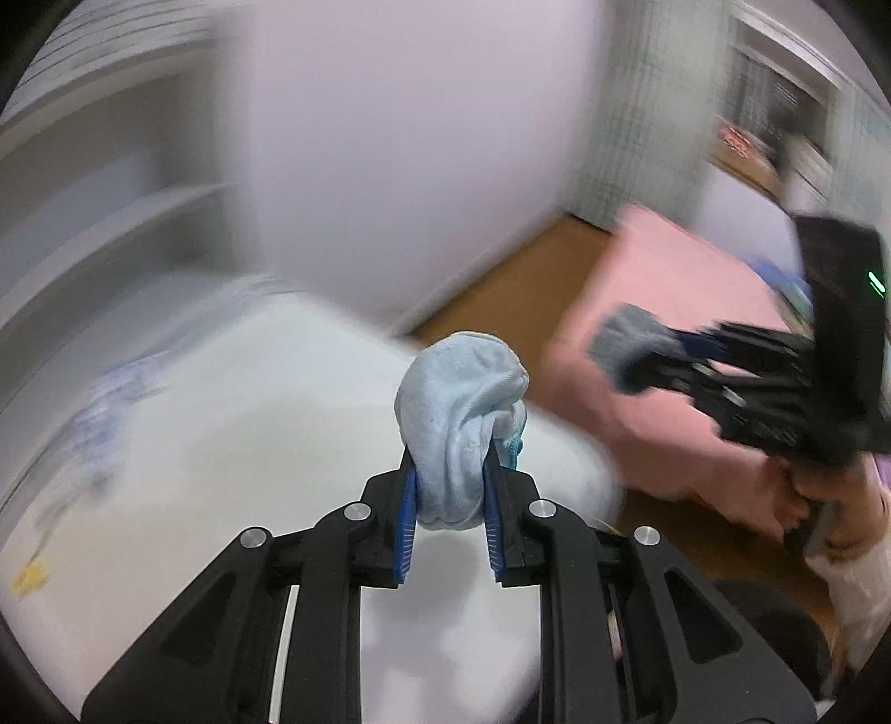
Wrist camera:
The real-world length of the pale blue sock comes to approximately 3 inches.
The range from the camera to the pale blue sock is 4 inches.
